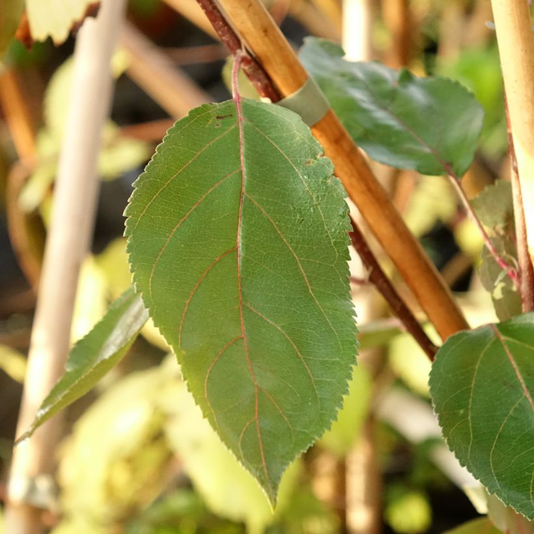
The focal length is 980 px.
Quick one: how much further out is the surface at (463, 135) than the surface at (200, 268)? roughly 70 millimetres
which is deeper the plant label tie at (307, 102) or the surface at (358, 98) the surface at (358, 98)
Guess how far the twig at (391, 292) is from the lens. roughly 234 millimetres
How far back from the lens is the surface at (342, 224)? roughly 187 millimetres
I'd like to know the distance between the surface at (342, 224) and the plant label tie at (307, 102). roughly 32 millimetres
